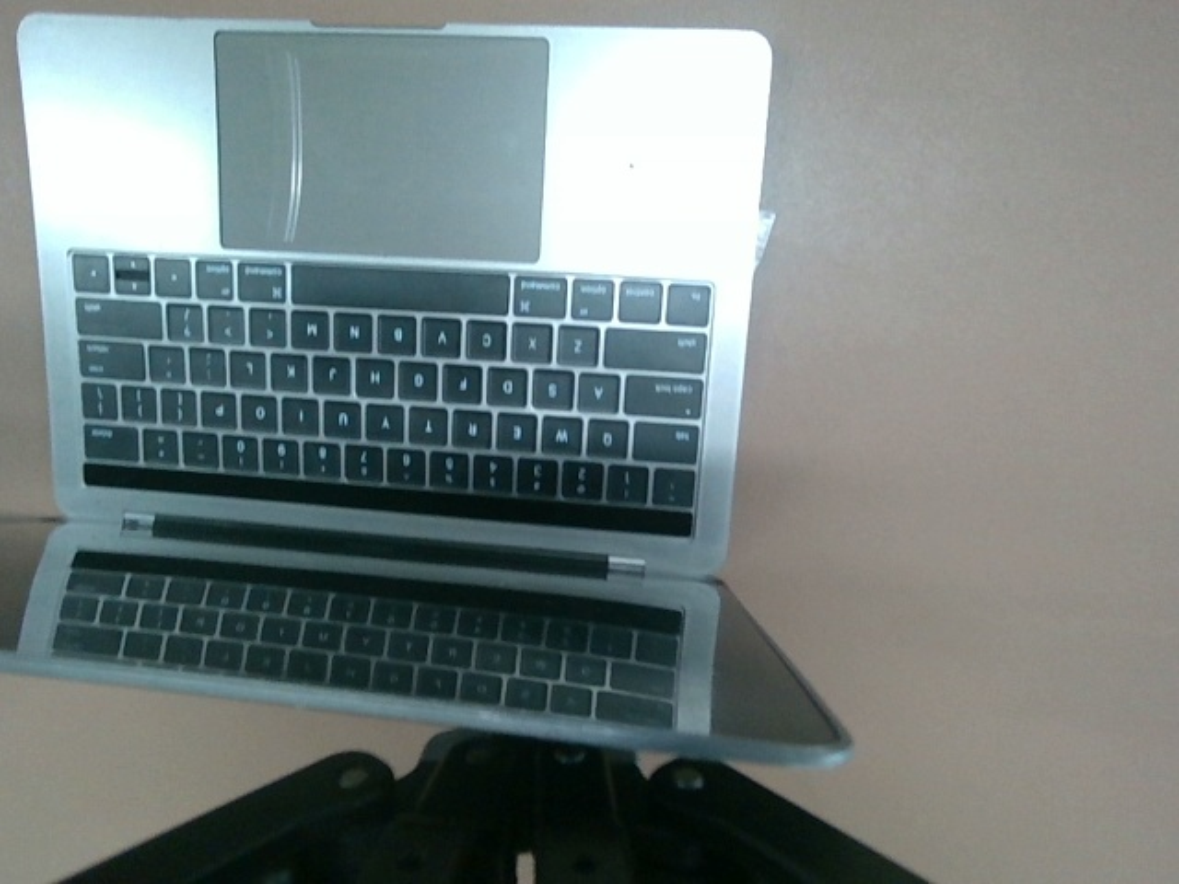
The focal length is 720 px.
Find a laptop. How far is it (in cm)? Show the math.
Position in the image: (395, 295)
Edge pixels: (48, 376), (738, 393)
Apparent span = √((738 - 48)² + (393 - 376)²) = 690 px
Physical span ≈ 30.2 cm
Distance = focal length × physical span / apparent span = 720 × 30.2 / 690 = 31.5 cm
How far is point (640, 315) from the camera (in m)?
0.28
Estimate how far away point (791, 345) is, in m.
0.29
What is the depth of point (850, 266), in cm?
28.2
